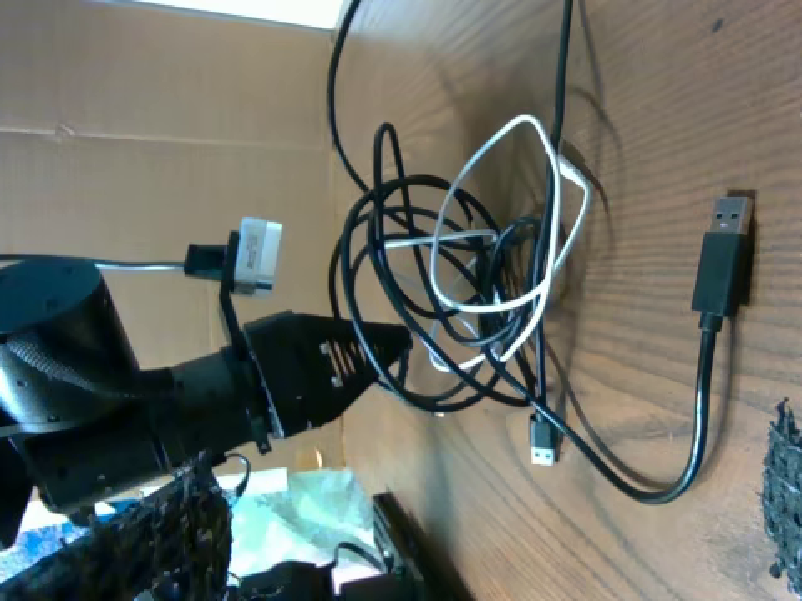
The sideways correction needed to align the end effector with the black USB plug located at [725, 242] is 3.2 inches right.
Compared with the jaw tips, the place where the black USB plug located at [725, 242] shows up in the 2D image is higher.
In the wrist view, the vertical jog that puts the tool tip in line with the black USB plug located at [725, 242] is 0.6 inches up.
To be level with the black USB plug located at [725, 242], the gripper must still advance 3.7 inches.
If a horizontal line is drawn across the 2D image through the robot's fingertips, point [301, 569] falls below it.
